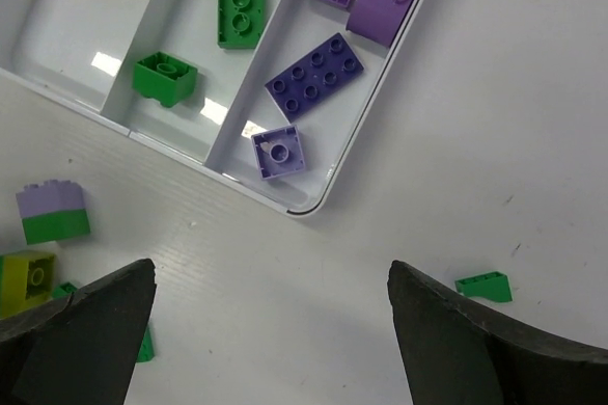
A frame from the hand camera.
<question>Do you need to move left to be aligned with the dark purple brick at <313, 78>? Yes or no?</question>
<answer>No.</answer>
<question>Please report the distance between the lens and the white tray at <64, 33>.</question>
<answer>30.6 centimeters.</answer>
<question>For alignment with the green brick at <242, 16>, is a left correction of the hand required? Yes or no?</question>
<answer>Yes.</answer>
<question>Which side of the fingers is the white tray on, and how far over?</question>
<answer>Left: 16.3 centimeters.</answer>
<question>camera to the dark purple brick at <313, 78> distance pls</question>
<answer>28.5 centimeters.</answer>
